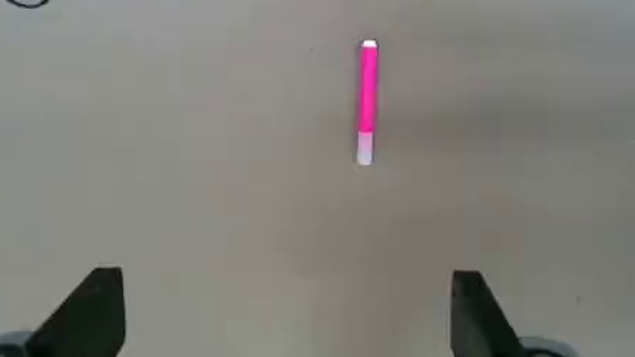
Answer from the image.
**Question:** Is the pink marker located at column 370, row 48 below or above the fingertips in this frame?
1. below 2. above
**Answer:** 2

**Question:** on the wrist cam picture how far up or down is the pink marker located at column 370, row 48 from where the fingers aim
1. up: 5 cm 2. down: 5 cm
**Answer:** 1

